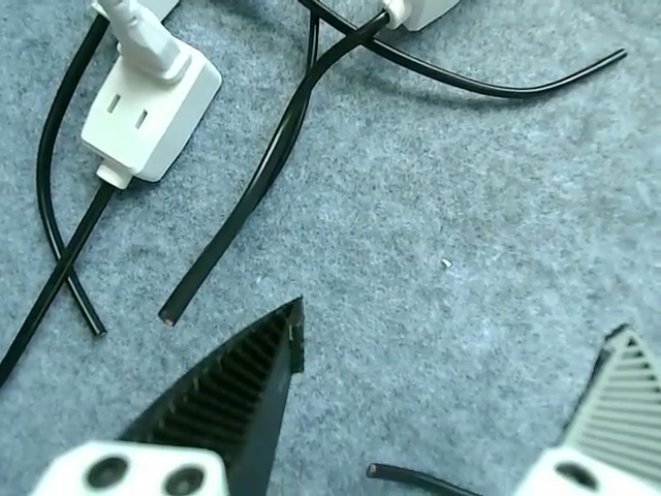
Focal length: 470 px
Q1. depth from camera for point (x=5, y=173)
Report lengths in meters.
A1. 0.188 meters.

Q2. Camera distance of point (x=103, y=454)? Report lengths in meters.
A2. 0.074 meters.

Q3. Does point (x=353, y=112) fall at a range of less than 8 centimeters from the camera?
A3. No.

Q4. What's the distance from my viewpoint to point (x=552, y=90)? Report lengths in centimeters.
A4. 16.0 centimeters.

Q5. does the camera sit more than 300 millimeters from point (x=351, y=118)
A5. No.

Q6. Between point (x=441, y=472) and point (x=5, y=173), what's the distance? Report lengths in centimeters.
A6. 20.2 centimeters.

